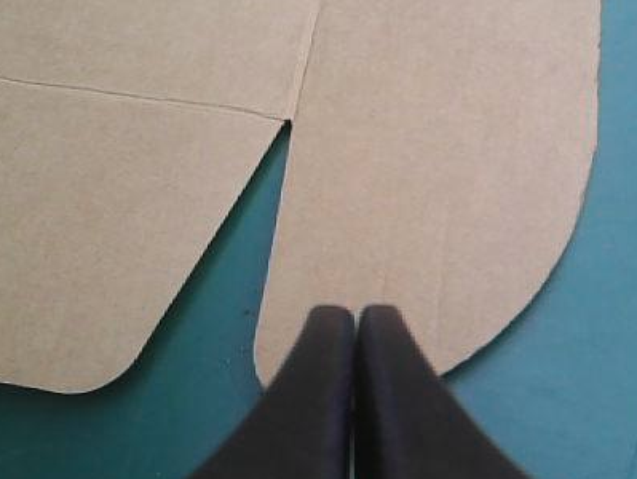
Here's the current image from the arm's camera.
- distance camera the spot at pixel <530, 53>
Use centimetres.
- The spot at pixel <530, 53> sits about 26 cm away.
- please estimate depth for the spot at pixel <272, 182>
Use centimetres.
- Somewhere near 25 cm.
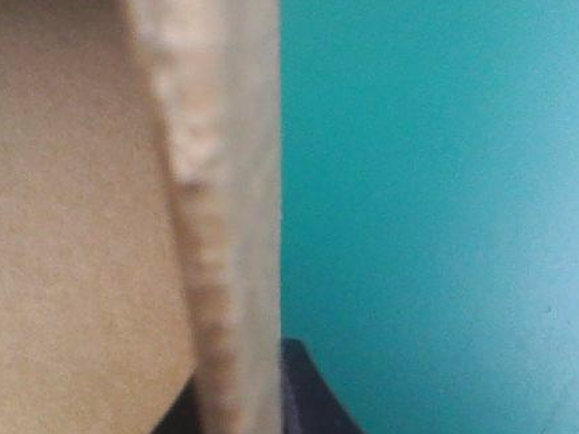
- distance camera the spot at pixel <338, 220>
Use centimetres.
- The spot at pixel <338, 220> sits about 39 cm away.
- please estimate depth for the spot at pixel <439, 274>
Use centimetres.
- Somewhere near 35 cm.
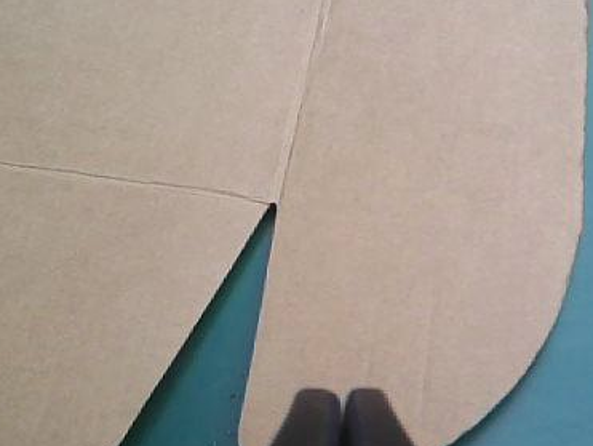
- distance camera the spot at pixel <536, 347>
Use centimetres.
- The spot at pixel <536, 347> sits about 23 cm away.
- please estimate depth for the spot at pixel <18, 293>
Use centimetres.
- Somewhere near 25 cm.
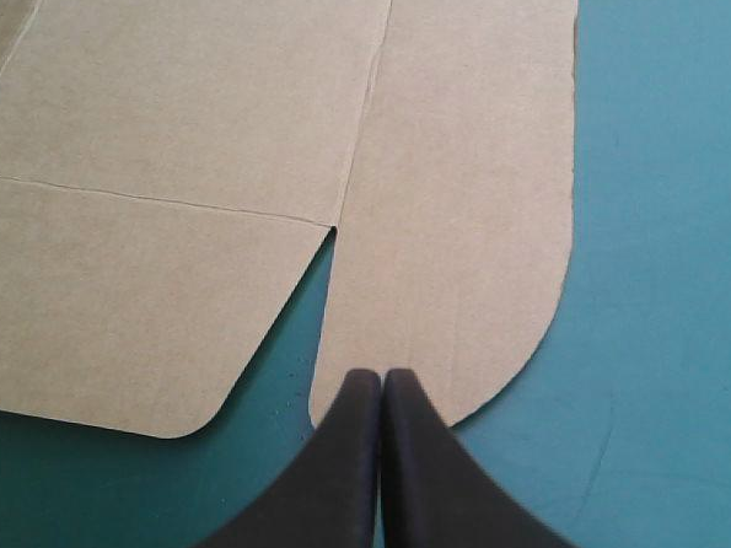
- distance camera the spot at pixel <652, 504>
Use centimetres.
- The spot at pixel <652, 504> sits about 21 cm away.
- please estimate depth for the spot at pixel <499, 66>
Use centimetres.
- Somewhere near 29 cm.
